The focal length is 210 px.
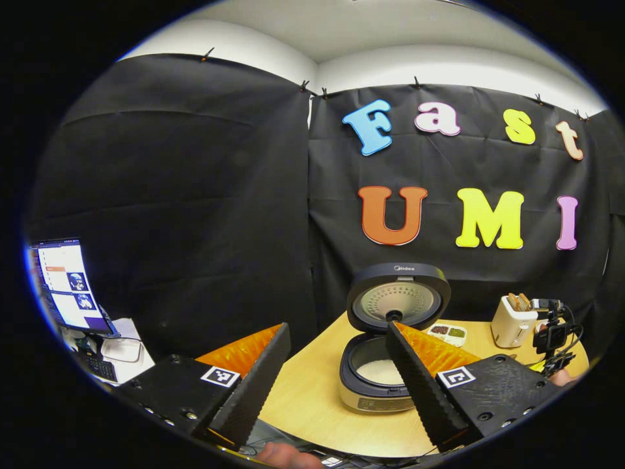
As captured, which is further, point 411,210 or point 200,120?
point 411,210

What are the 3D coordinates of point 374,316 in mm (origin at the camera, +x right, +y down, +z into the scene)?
(135, 212, 423)

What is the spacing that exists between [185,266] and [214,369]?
2.201 ft

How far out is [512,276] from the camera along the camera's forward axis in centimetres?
57.2

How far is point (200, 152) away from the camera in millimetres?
605

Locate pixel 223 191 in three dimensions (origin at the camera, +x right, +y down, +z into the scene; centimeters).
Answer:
(-32.9, -17.3, 69.8)

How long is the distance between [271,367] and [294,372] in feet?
1.591

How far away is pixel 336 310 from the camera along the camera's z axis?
997mm

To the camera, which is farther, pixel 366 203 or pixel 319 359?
pixel 366 203

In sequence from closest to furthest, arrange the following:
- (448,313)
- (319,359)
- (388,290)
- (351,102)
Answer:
(388,290), (319,359), (448,313), (351,102)

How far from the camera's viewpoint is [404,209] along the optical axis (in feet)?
2.736

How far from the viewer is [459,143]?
0.676 meters

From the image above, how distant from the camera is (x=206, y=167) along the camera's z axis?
24.93 inches

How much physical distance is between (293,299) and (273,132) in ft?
2.857

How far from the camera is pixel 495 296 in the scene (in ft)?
2.017

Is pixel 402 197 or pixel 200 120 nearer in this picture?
pixel 200 120

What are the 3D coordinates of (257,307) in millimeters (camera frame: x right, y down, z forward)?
(-240, 344, 807)

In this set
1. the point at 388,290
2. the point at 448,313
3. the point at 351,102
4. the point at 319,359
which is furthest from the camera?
the point at 351,102

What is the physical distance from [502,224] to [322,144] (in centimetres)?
96.3

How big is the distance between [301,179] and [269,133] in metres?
0.295

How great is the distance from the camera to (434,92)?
0.681 meters

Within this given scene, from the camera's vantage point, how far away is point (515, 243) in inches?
22.74

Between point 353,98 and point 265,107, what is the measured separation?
1.575ft
